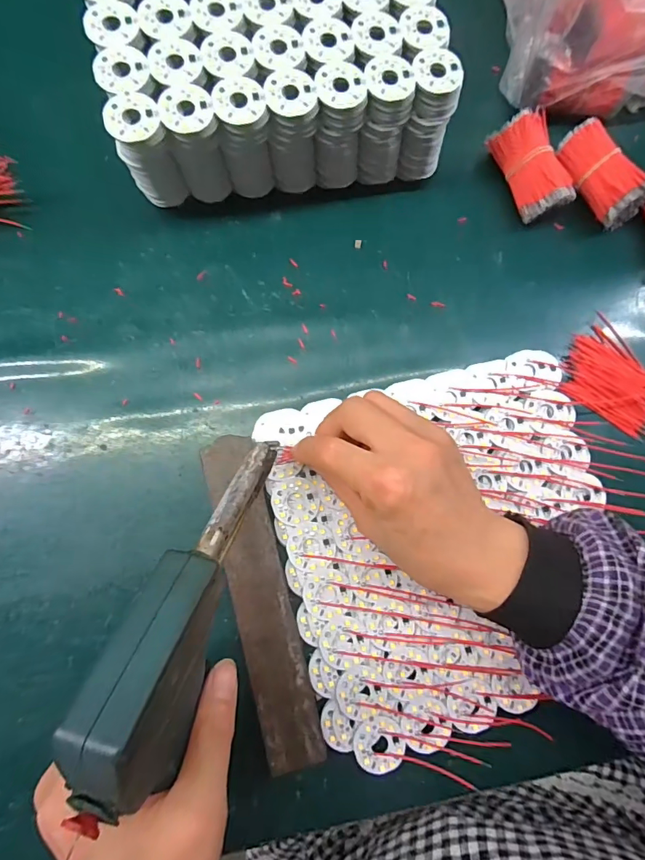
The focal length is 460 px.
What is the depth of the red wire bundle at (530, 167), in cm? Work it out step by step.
Edge pixels: (518, 113), (562, 205)
Physical size ≈ 7.6 cm
Apparent size = sqrt((562 - 518)^2 + (205 - 113)^2) = 102 px
Depth = focal length * physical size / apparent size = 460 * 7.6 / 102 = 34.3 cm
